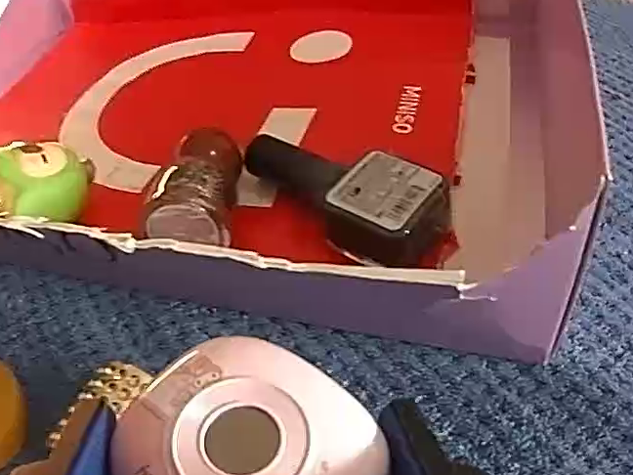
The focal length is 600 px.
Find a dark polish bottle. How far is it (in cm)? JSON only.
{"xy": [360, 196], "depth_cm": 18.4}
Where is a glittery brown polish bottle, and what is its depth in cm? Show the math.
Pixel: (193, 188)
Edge pixels: (161, 180), (237, 194)
Span in pixels = sqrt((237 - 161)^2 + (194 - 180)^2) = 77 px
True span ≈ 2.6 cm
Distance = focal length * true span / span in pixels = 600 * 2.6 / 77 = 20.3 cm
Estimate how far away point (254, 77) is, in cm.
28.8
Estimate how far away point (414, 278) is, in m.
0.134
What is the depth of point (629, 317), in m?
0.158
